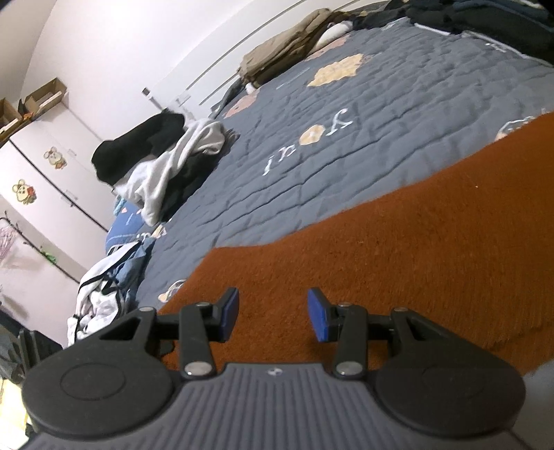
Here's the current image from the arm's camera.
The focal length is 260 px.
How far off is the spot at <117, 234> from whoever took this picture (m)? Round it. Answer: 1.03
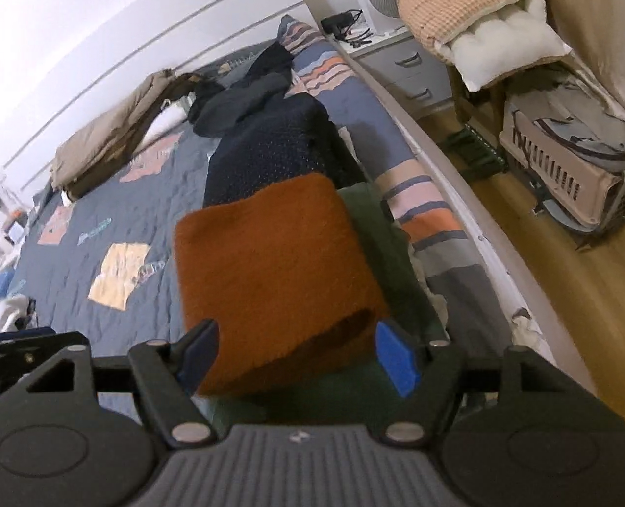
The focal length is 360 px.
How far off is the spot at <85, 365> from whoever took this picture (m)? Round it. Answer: 0.07
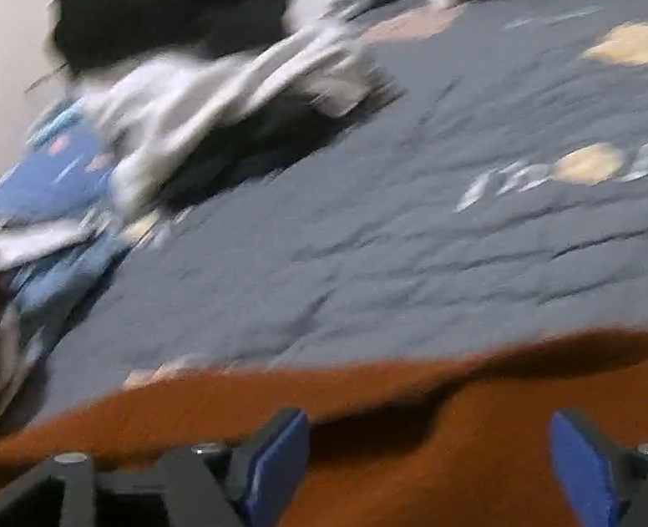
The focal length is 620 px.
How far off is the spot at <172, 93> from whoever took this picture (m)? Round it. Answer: 0.79
